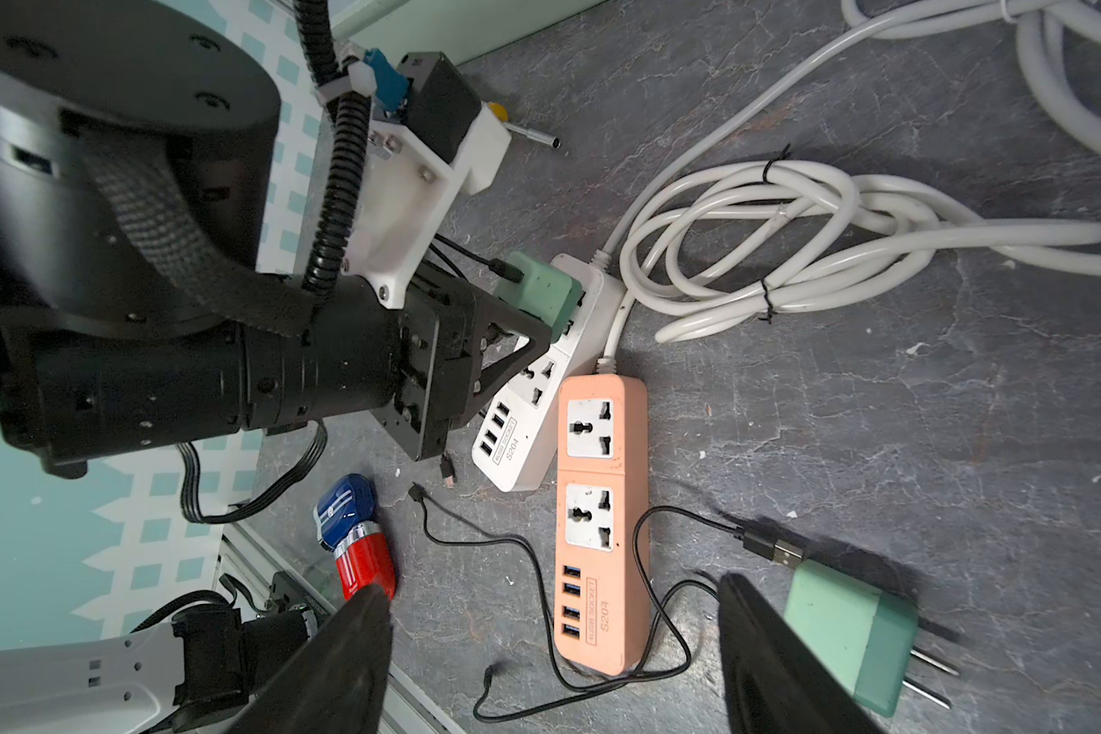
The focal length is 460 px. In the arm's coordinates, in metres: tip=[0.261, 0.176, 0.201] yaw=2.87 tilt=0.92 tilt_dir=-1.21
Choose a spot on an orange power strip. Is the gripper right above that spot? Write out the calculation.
Orange power strip: at (601, 598)
Spot straight below the gripper: (550, 623)
Offset right in the image ≈ -0.088 m (as if seen from straight overhead; perspective puts the point's pixel right of the landing spot)
Offset up in the image ≈ -0.035 m (as if seen from straight overhead; perspective puts the point's pixel above the landing spot)
Image right, in the arm's axes = (cos(yaw), sin(yaw)) = (cos(2.87), sin(2.87)) = (-0.963, 0.268)
Image up, in the arm's axes = (-sin(yaw), cos(yaw)) = (-0.268, -0.963)
Move = offset right × image right + offset up × image up = -0.088 × (-0.963, 0.268) + (-0.035) × (-0.268, -0.963) = (0.094, 0.010) m
Goal = tip + move = (0.261, 0.176) + (0.094, 0.010) = (0.355, 0.186) m
Length of the move = √(0.094² + 0.010²) = 0.095 m
Lined up (within 0.02 m)? 0.095 ≥ 0.02, so no
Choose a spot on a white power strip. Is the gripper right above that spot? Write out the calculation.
White power strip: at (514, 447)
Spot straight below the gripper: (550, 623)
Offset right in the image ≈ -0.156 m
Offset up in the image ≈ 0.047 m
Image right, in the arm's axes = (cos(yaw), sin(yaw)) = (cos(2.87), sin(2.87)) = (-0.963, 0.268)
Image up, in the arm's axes = (-sin(yaw), cos(yaw)) = (-0.268, -0.963)
Move = offset right × image right + offset up × image up = -0.156 × (-0.963, 0.268) + 0.047 × (-0.268, -0.963) = (0.138, -0.087) m
Goal = tip + move = (0.261, 0.176) + (0.138, -0.087) = (0.399, 0.089) m
Length of the move = √(0.138² + (-0.087)²) = 0.163 m
Lined up (within 0.02 m)? 0.163 ≥ 0.02, so no
